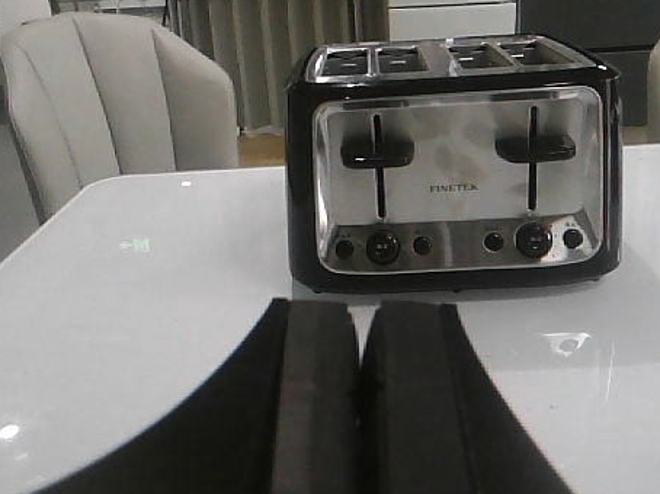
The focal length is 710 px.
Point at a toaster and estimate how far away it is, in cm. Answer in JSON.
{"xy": [455, 160], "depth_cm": 52.7}
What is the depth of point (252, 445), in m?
0.078
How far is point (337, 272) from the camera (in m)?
0.547
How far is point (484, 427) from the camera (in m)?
0.085
